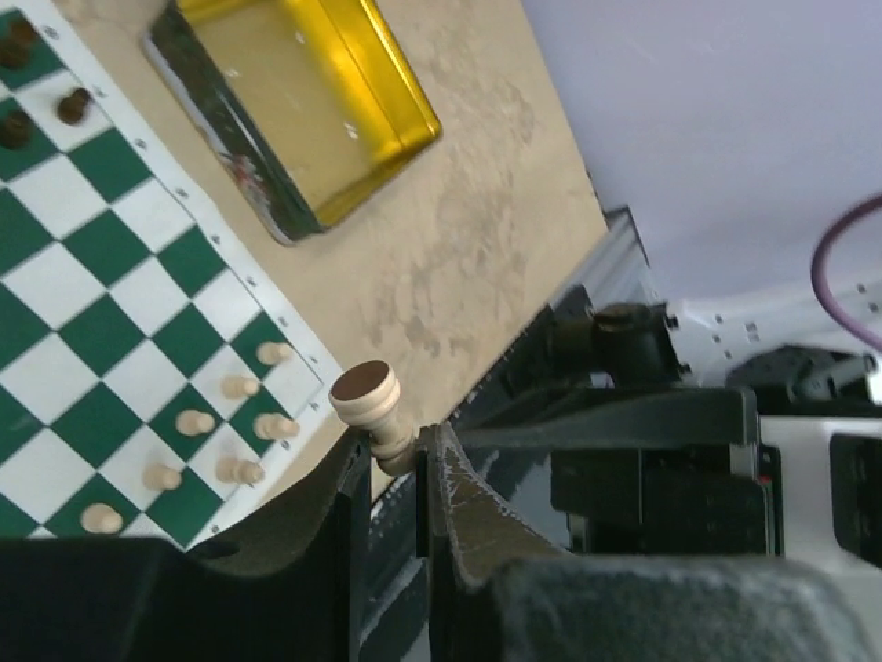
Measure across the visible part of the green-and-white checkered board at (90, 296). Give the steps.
Physical size: about 26.5 cm
Endpoints: (90, 57), (90, 502)
Size in pixels = 502 - 57 = 445 px
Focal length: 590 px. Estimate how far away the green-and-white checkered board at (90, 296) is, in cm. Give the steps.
Distance from the camera = focal length * physical size / size in pixels = 590 * 26.5 / 445 = 35.1 cm
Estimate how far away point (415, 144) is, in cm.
50.9
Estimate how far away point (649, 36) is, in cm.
71.3
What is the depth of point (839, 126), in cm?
65.7
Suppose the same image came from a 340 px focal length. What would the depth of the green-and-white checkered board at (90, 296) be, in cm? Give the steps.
Distance from the camera = focal length * physical size / size in pixels = 340 * 26.5 / 445 = 20.2 cm
